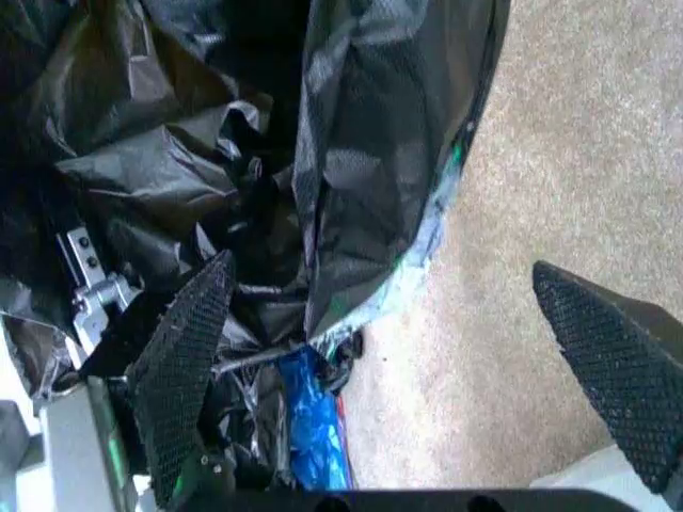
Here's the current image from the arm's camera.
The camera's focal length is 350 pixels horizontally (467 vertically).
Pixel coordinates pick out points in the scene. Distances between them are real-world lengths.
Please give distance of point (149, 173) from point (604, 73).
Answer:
44.9 cm
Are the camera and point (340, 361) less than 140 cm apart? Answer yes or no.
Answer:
yes
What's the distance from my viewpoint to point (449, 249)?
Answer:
53.7 cm
